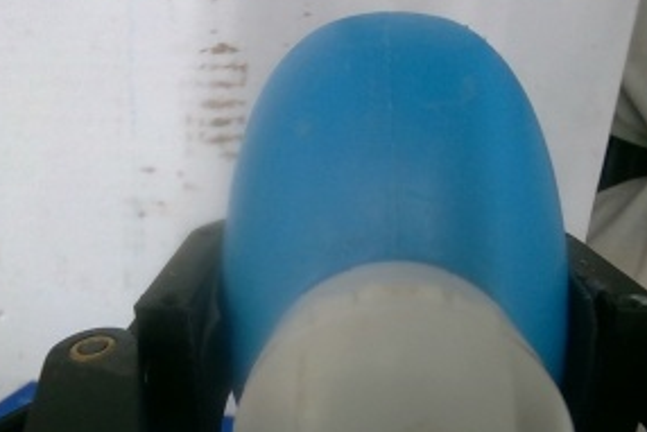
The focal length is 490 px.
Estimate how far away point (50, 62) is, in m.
0.322
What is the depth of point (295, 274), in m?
0.078
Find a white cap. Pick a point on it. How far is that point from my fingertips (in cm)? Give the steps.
Where the fingertips would meet: at (372, 265), depth: about 11.2 cm
White cap: at (403, 412), depth: about 5.8 cm
Forward = object depth - fingertip depth = 5.8 - 11.2 = -5.4 cm
Right of the fingertips: about -0.1 cm
Down from the fingertips: about 1.4 cm
Distance = sqrt(forward^2 + right^2 + down^2) = sqrt((-5.4)^2 + (-0.1)^2 + 1.4^2) = 5.6 cm
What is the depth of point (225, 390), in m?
0.087
